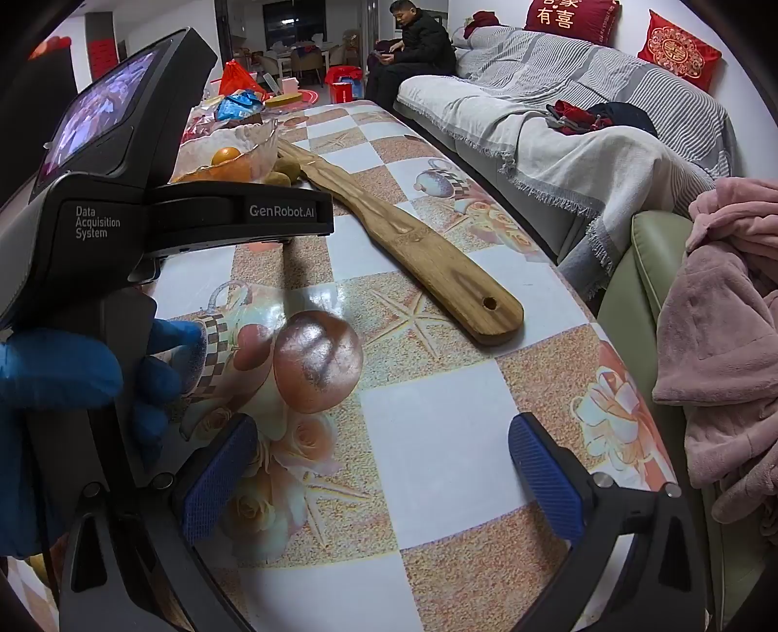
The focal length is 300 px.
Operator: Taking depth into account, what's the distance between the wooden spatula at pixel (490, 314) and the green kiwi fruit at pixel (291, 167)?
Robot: 202 mm.
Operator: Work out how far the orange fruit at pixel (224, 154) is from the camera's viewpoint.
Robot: 221 mm.
